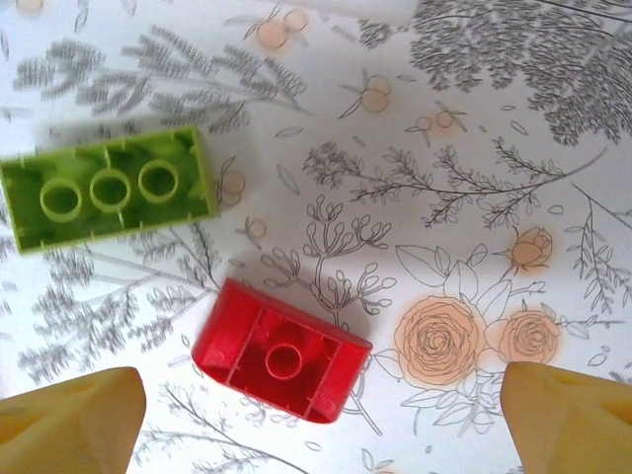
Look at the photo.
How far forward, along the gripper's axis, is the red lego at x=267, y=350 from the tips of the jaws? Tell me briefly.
Close to 3.8cm.
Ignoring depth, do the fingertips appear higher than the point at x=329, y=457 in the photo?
Yes.
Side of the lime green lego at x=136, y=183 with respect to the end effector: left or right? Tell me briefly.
Left.
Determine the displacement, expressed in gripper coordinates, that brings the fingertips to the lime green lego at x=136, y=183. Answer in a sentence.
The gripper should go 6.5cm to the left, 3.1cm up and 6.2cm forward.
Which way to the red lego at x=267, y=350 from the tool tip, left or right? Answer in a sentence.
I'd say left.
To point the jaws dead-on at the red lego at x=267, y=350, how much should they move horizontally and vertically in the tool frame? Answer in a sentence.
To line the gripper up with the red lego at x=267, y=350 in its own frame, it should move 1.9cm to the left and 2.3cm down.
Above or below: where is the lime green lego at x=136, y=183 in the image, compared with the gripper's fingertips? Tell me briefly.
In the image, the lime green lego at x=136, y=183 is above the gripper's fingertips.
